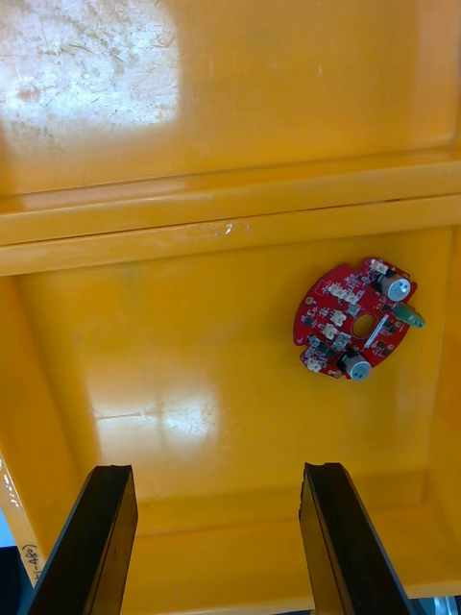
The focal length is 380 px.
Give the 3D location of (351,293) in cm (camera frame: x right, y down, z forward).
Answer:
(8.7, -0.3, 25.2)

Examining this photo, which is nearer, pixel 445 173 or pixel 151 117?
pixel 445 173

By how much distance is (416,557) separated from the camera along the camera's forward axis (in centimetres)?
30.5

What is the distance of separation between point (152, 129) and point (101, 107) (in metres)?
0.032

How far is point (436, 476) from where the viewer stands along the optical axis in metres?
0.317

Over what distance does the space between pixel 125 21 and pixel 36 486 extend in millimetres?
301

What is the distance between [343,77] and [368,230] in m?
0.101

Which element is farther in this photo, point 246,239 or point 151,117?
point 151,117

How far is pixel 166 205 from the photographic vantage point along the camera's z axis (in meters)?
0.180

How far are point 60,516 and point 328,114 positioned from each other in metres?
0.344

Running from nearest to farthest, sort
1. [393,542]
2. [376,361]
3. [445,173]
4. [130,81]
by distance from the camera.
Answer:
[445,173] → [130,81] → [376,361] → [393,542]

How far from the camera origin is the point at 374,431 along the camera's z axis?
31.2 centimetres

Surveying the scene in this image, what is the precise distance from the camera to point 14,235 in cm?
18.4

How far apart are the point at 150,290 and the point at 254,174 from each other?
0.339 ft

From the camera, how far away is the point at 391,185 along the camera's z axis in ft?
0.591

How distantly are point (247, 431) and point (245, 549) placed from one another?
0.362ft

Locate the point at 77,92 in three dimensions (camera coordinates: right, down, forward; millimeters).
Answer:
(-84, -120, 218)

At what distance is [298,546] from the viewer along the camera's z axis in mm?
320

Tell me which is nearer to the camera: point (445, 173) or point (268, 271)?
point (445, 173)

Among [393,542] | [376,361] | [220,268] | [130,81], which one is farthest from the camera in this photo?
[393,542]

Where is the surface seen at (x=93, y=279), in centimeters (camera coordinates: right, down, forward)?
(-8.7, -1.3, 25.6)

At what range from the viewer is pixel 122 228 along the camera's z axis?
0.184m

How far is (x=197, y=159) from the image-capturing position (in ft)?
0.765
